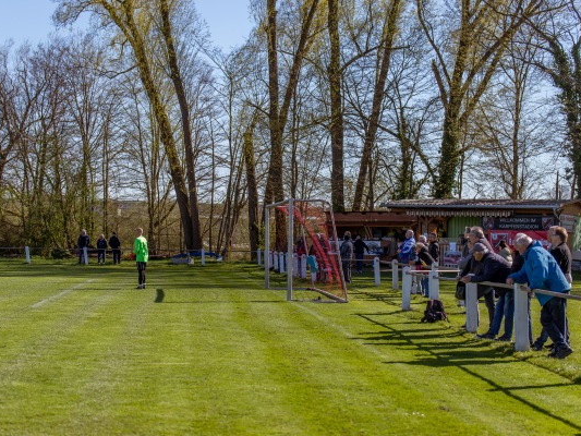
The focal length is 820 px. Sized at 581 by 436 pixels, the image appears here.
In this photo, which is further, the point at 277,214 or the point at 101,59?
the point at 101,59

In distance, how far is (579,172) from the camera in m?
35.9

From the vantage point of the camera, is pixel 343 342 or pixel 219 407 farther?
pixel 343 342

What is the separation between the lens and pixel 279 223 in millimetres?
27155

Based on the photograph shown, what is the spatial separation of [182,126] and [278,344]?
36959 mm

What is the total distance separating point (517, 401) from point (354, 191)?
120 feet

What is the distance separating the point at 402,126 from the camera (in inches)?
1636

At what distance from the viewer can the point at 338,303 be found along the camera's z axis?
17585mm

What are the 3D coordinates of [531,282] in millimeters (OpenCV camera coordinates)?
(2992, 806, 10198)

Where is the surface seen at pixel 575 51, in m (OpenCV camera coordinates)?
(11.80, -6.90, 34.07)

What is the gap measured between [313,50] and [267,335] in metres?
28.4

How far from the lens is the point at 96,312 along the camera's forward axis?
1456cm

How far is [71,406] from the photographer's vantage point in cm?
677

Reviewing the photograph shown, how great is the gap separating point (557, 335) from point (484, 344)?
1499 mm

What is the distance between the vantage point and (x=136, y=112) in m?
49.5

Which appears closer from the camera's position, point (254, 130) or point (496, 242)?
point (496, 242)

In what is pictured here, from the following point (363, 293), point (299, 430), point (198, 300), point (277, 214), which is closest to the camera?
point (299, 430)

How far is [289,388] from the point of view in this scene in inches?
302

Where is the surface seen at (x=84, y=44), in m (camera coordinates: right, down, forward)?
(-11.70, -9.87, 46.46)

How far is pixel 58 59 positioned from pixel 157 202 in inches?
449

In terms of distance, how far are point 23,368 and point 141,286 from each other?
1290 cm

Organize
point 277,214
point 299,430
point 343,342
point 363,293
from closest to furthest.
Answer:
point 299,430
point 343,342
point 363,293
point 277,214

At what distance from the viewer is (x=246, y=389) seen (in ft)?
24.8
